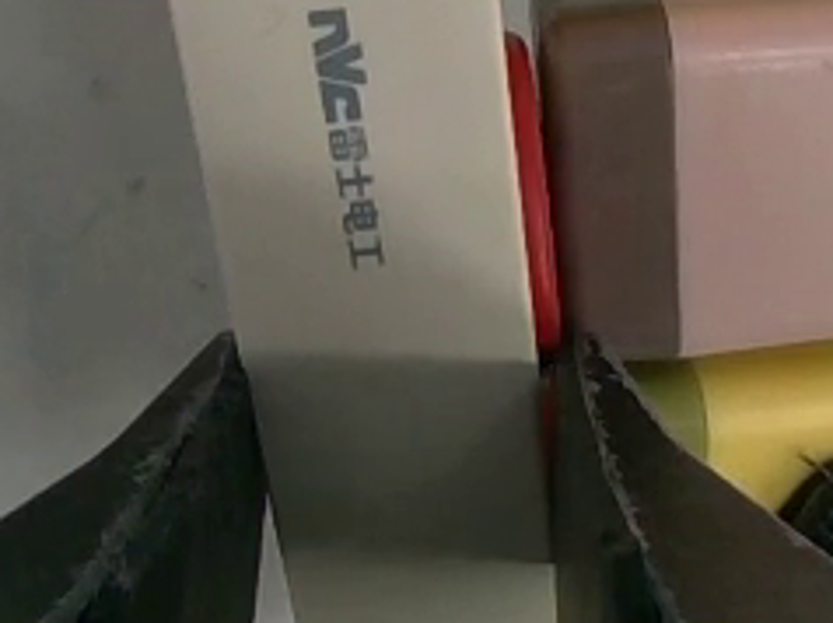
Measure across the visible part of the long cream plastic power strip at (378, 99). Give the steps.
Physical size ≈ 2.7 cm
Edges: (198, 132), (501, 78)
Apparent size = √((501 - 198)² + (132 - 78)²) = 308 px
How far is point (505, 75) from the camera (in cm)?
12.4
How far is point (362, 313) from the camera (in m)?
0.128
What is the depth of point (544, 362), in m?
0.136
